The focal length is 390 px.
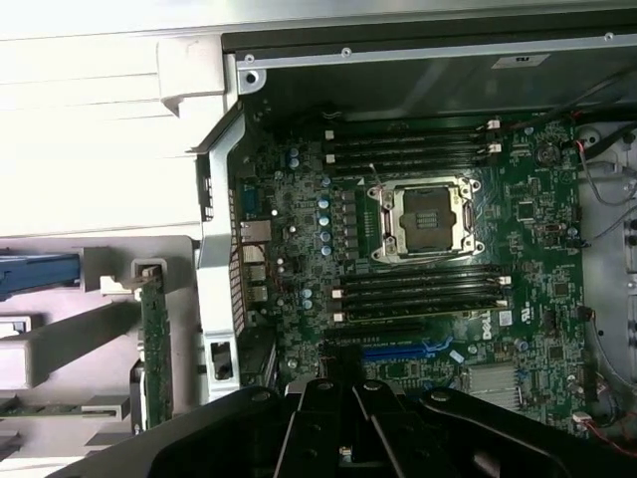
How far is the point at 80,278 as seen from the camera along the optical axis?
325mm

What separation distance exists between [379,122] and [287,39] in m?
0.16

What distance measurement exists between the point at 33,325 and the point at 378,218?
1.074 ft

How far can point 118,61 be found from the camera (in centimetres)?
36.0

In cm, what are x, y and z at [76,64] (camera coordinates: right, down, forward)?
(-22.5, -16.7, 36.0)

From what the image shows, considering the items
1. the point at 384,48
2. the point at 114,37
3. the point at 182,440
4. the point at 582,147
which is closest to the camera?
the point at 182,440

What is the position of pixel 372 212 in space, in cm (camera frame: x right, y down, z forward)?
(4.9, -2.8, 34.8)

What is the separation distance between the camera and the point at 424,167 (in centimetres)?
34.8

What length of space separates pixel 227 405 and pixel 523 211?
1.106ft

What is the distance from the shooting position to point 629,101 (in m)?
0.32

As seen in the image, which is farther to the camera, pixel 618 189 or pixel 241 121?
pixel 618 189

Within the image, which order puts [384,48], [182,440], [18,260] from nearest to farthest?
[182,440] < [384,48] < [18,260]

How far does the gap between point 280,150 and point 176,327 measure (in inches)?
7.48

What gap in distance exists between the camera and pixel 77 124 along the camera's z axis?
1.192ft

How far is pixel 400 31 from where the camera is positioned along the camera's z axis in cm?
20.1

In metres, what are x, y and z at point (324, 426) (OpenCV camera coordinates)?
(0.002, 0.040, 0.085)

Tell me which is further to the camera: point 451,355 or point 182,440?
point 451,355

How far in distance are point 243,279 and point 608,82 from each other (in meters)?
0.30

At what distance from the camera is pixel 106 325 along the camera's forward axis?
1.077ft

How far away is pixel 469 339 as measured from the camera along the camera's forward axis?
356 millimetres

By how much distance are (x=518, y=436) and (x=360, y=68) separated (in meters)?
0.19

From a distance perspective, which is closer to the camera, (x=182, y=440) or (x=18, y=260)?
(x=182, y=440)

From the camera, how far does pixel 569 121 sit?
0.35m
